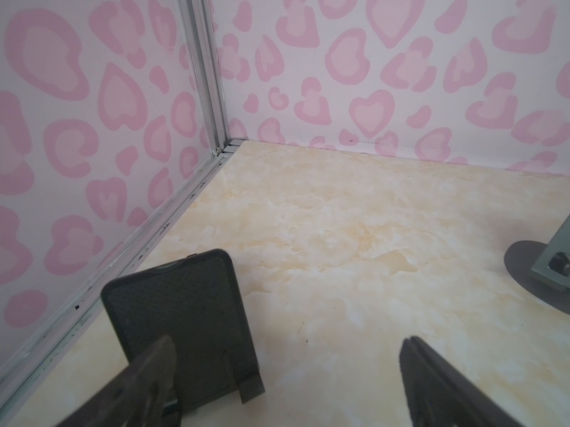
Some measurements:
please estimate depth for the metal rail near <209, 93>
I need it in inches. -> Around 17.4 in.
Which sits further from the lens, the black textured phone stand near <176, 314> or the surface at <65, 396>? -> The surface at <65, 396>.
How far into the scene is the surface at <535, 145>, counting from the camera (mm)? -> Around 373 mm.
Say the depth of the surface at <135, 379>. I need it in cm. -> Around 7.1 cm.
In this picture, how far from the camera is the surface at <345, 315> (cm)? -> Around 21.3 cm.
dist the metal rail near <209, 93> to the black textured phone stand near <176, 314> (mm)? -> Around 408 mm.
